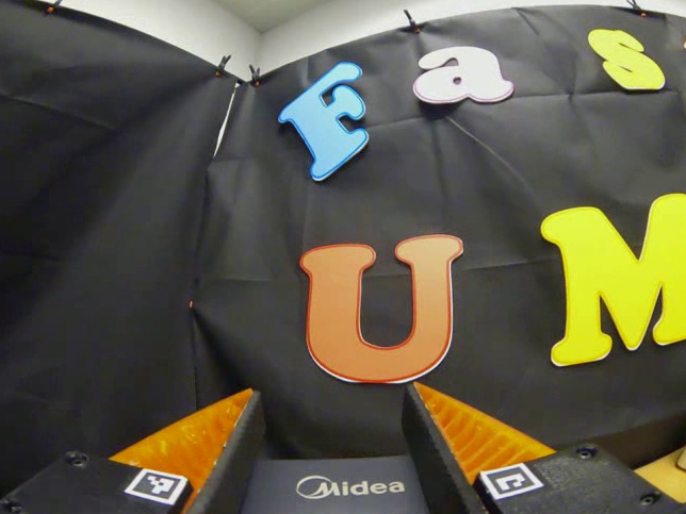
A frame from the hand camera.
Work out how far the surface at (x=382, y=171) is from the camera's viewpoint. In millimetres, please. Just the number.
621
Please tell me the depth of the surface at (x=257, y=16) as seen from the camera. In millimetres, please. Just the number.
1196
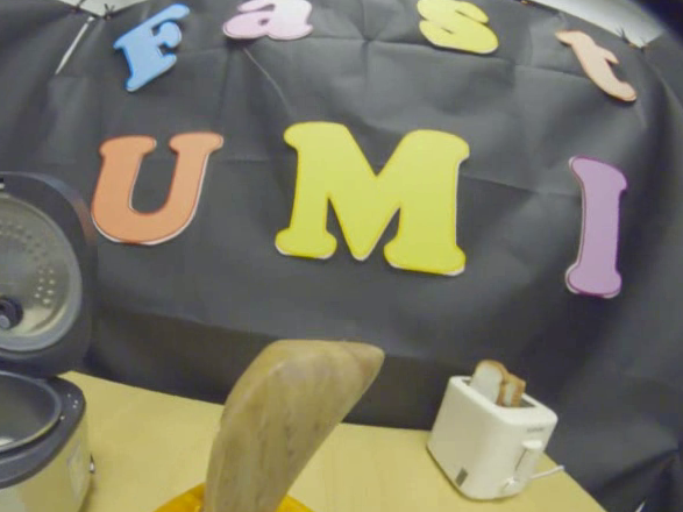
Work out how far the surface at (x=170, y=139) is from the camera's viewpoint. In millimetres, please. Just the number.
840
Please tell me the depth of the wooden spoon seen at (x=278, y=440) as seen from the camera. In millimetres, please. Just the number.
78
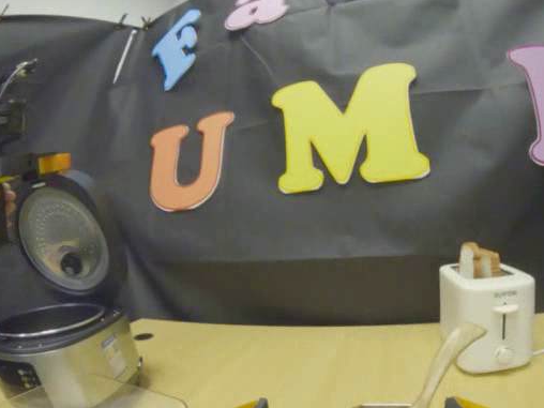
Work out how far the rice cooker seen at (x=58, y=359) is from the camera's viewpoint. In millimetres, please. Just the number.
342
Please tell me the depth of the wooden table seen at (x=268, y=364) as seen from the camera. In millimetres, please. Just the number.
583
